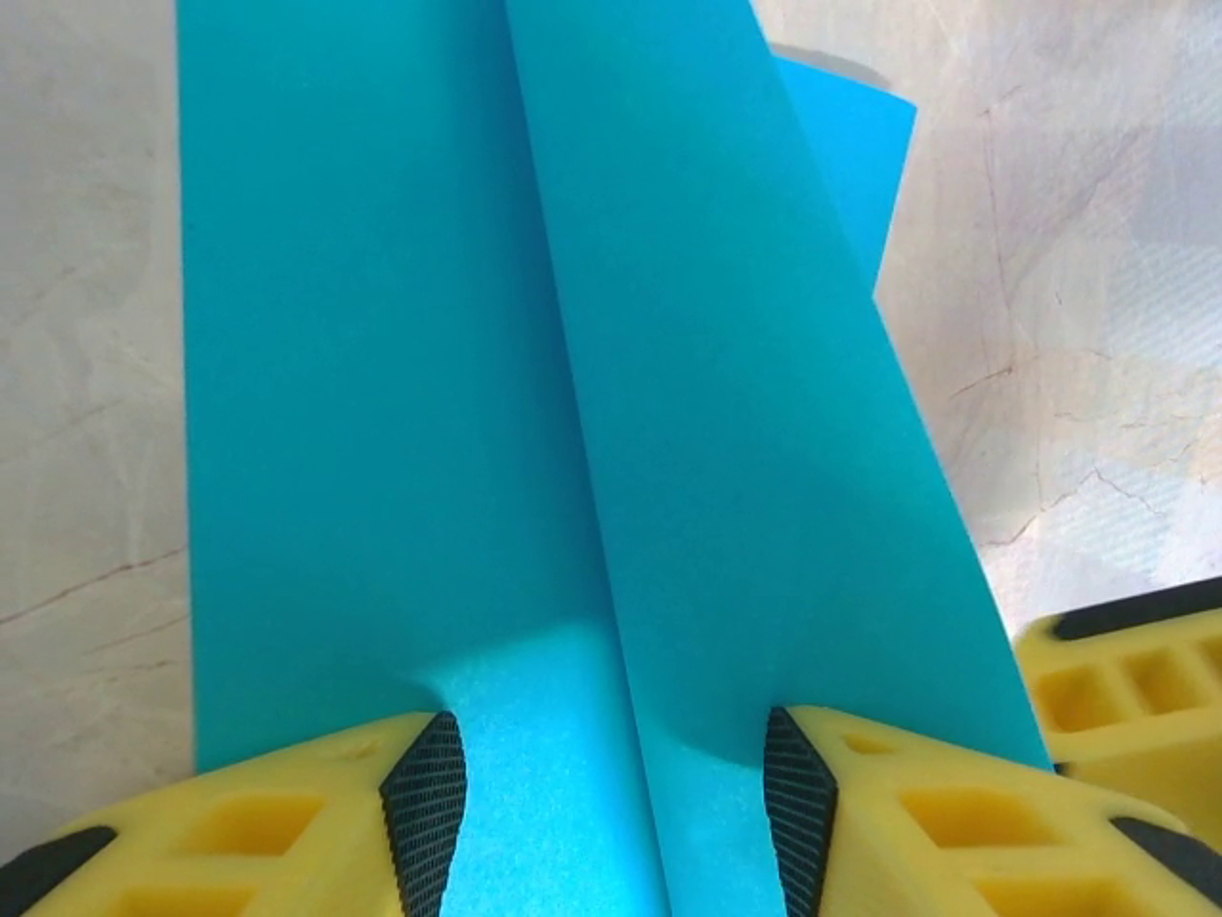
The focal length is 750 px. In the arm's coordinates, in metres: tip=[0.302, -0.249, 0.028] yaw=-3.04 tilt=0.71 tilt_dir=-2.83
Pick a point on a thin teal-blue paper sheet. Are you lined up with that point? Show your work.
Thin teal-blue paper sheet: pixel (396, 530)
Going straight down, the gripper lands at: (585, 727)
Gap right in the picture: about -0.020 m
Gap up in the picture: about 0.031 m
Picture right, in the arm's axes = (cos(yaw), sin(yaw)) = (cos(-3.04), sin(-3.04)) = (-0.995, -0.101)
Picture up, in the arm's axes = (-sin(yaw), cos(yaw)) = (0.101, -0.995)
Move = gap right * picture right + gap up * picture up = -0.020 * (-0.995, -0.101) + 0.031 * (0.101, -0.995) = (0.023, -0.029) m
Goal = tip + move = (0.302, -0.249) + (0.023, -0.029) = (0.325, -0.278) m
Distance to move = sqrt(0.023^2 + (-0.029)^2) = 0.037 m
Lined up (within 0.02 m)? 0.037 >= 0.02, so no
